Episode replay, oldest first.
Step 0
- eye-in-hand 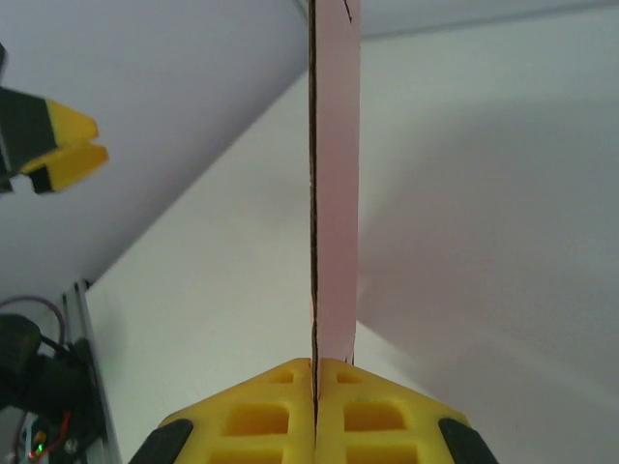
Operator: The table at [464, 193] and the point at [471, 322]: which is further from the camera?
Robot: The table at [464, 193].
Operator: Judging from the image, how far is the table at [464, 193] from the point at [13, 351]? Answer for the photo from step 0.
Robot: 19.9 in.
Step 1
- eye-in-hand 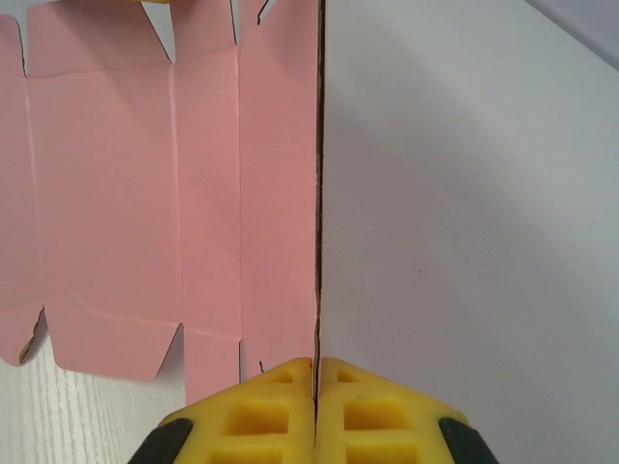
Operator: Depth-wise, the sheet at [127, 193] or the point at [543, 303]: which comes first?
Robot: The sheet at [127, 193].
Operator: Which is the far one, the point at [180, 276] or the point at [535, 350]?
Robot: The point at [535, 350].
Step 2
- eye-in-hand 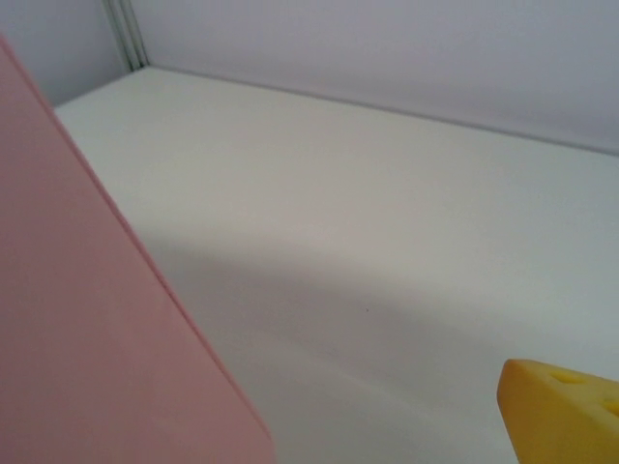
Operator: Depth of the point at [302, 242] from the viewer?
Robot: 13.6 in.
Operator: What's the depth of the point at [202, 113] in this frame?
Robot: 21.5 in.
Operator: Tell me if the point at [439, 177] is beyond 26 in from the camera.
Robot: No.
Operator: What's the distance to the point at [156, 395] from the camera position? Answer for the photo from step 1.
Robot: 8.6 in.
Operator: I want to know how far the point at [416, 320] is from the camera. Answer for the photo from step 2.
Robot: 11.1 in.
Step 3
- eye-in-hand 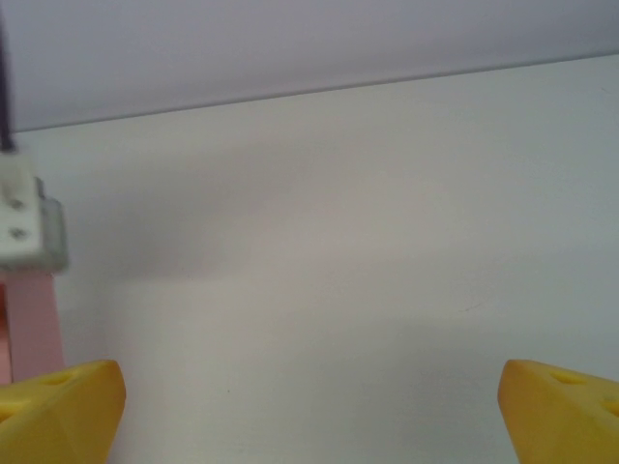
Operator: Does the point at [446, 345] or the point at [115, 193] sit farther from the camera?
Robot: The point at [115, 193].
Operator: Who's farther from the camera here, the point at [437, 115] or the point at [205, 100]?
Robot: The point at [205, 100].
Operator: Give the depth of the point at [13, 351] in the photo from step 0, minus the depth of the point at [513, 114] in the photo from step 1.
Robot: 2.4 in.
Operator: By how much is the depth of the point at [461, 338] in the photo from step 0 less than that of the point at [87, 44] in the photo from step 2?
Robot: 15.3 in.
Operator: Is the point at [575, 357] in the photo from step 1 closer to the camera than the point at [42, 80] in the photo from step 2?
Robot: Yes.
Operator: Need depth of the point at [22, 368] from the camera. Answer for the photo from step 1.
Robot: 9.0 in.
